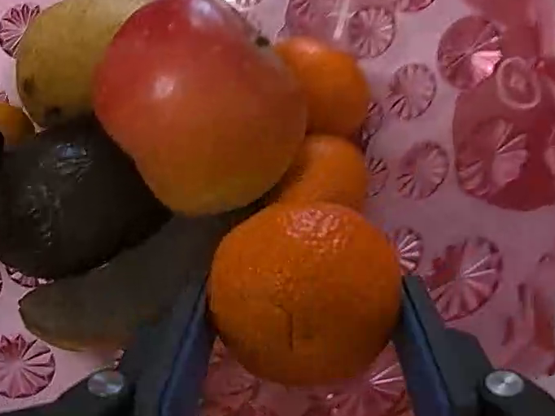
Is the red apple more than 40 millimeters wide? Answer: yep
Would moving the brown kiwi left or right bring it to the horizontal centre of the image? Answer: right
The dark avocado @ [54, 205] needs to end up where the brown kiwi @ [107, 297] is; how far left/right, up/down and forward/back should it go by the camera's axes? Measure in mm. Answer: right by 18 millimeters, down by 31 millimeters, forward by 2 millimeters
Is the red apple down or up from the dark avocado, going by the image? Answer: up
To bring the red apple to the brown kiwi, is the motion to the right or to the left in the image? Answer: left
